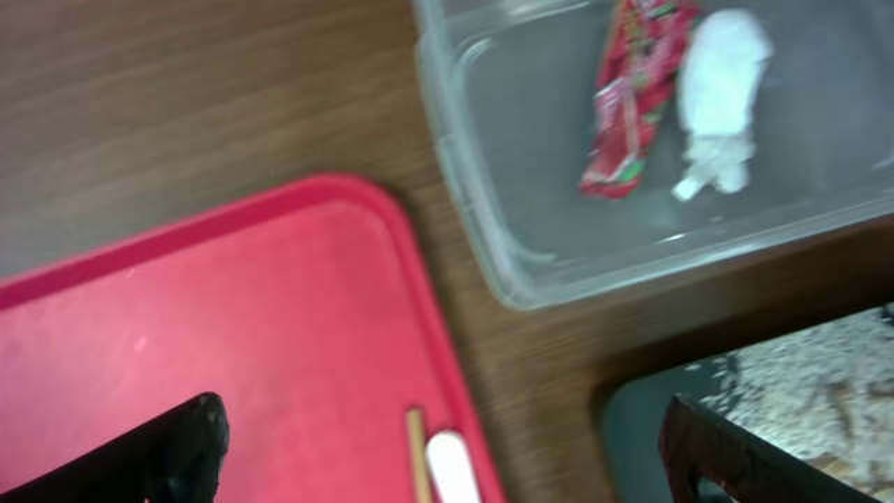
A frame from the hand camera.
Question: Relative to the red wrapper, is the camera's pointing error a rightward one?
Answer: no

Question: Compared with the left side of the image, does the right side show less or more of the red wrapper?
Answer: more

